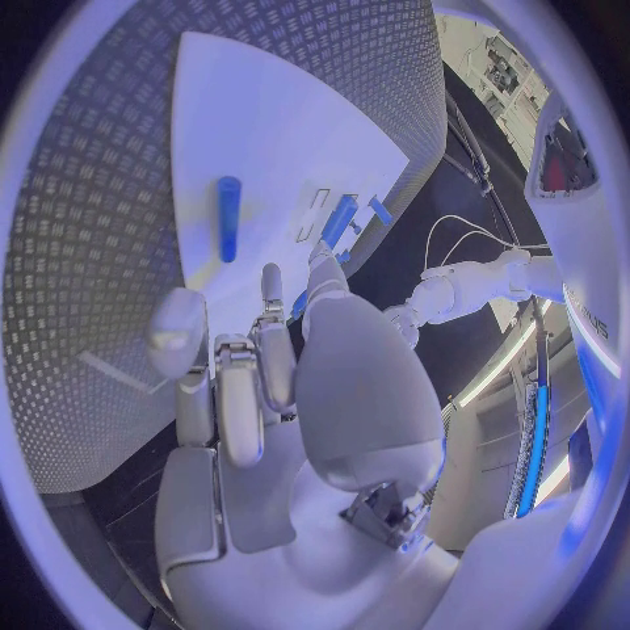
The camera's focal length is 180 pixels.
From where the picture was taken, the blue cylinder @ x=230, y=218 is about 93 millimetres away.
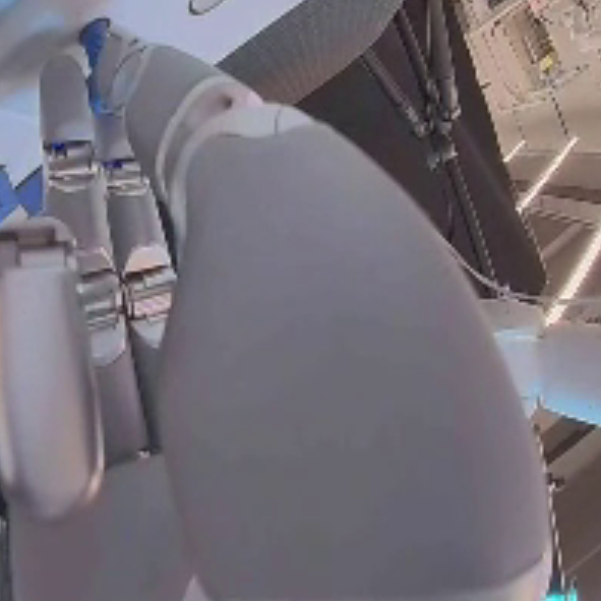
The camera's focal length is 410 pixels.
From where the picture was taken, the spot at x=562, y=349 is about 445 millimetres away.
